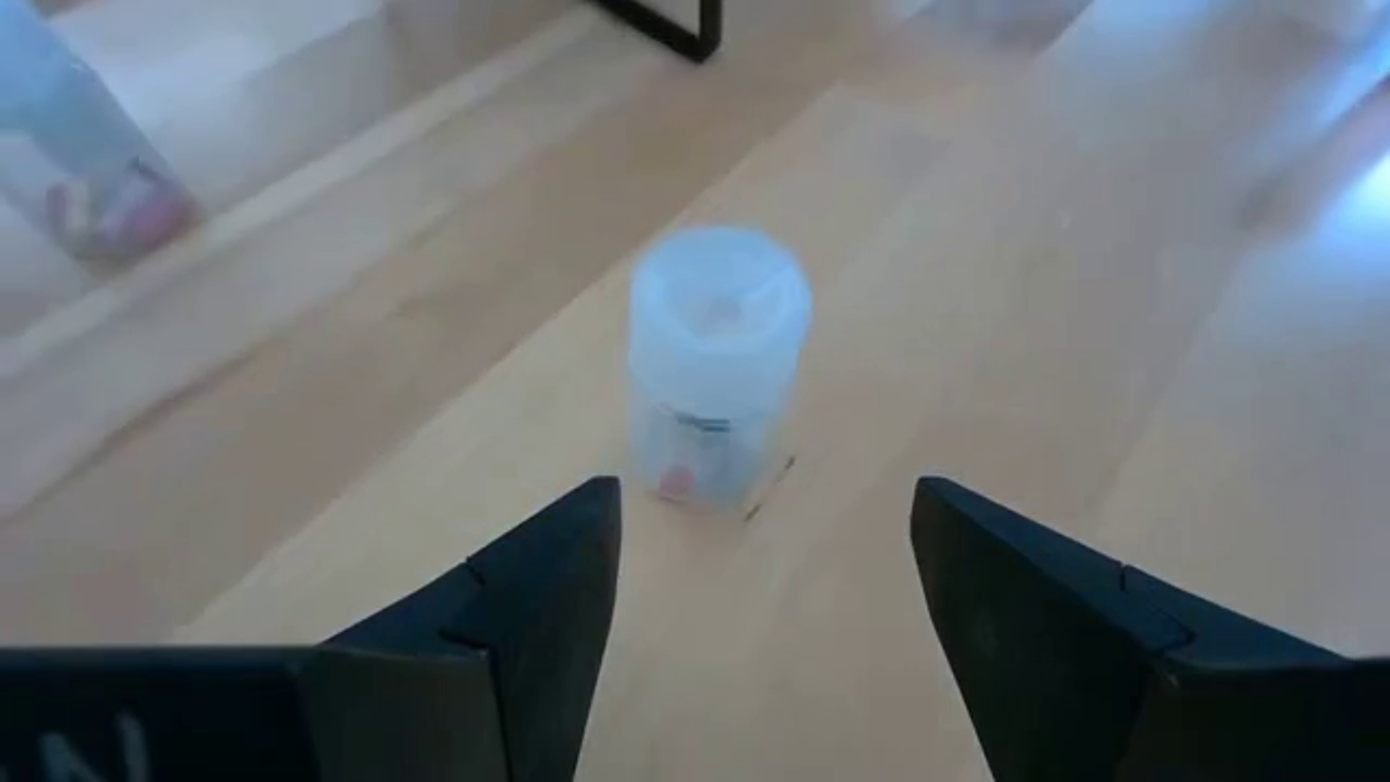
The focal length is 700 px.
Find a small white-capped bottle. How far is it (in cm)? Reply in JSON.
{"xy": [717, 359], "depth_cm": 11.9}
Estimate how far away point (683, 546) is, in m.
0.162
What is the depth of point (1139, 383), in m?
0.193
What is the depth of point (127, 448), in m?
0.164
